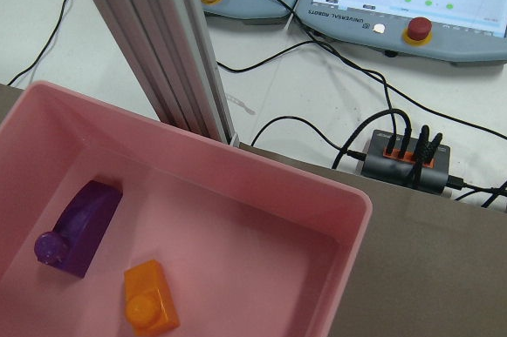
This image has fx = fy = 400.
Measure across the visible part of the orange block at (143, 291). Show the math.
Physical size ≈ 6.4 cm
Edges: (136, 266), (157, 334)
Apparent size = √((157 - 136)² + (334 - 266)²) = 71 px
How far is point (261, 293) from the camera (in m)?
0.37
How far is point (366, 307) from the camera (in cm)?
35.7
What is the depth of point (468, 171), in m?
0.50
